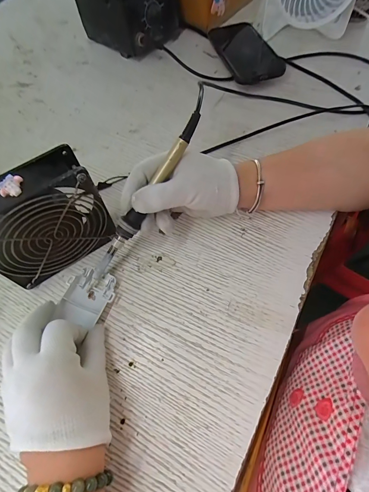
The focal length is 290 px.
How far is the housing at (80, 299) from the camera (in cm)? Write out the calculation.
Edge pixels: (108, 273), (77, 325)
Actual span parallel to the image plane ≈ 6.4 cm
Apparent span = √((108 - 77)² + (325 - 273)²) = 61 px
Distance = focal length · actual span / apparent span = 290 · 6.4 / 61 = 30.4 cm
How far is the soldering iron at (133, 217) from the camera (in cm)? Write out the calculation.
Edge pixels: (204, 92), (89, 289)
Actual span parallel to the image plane ≈ 23.9 cm
Apparent span = √((204 - 89)² + (289 - 92)²) = 228 px
Distance = focal length · actual span / apparent span = 290 · 23.9 / 228 = 30.4 cm
